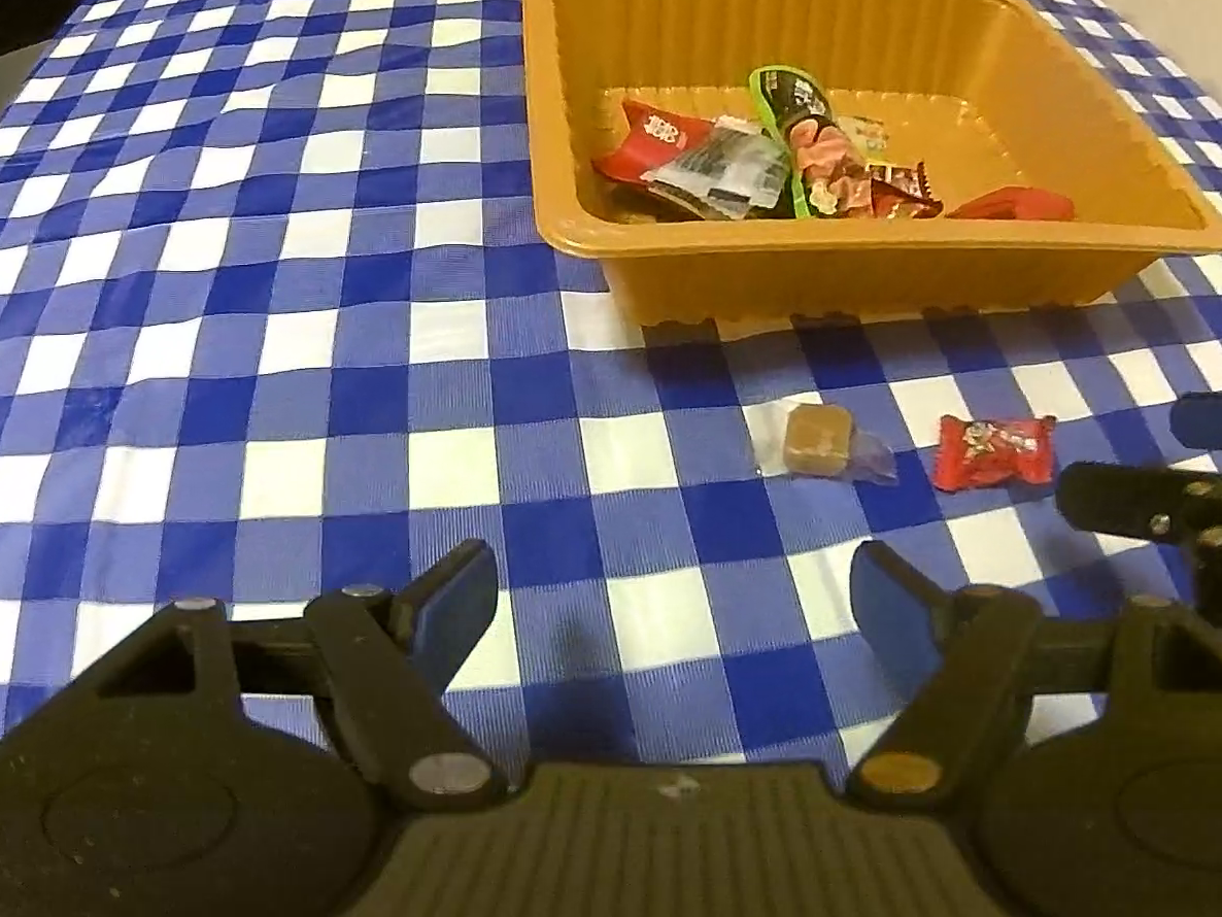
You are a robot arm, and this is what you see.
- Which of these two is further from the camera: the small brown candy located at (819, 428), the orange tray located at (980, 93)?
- The orange tray sits farther back.
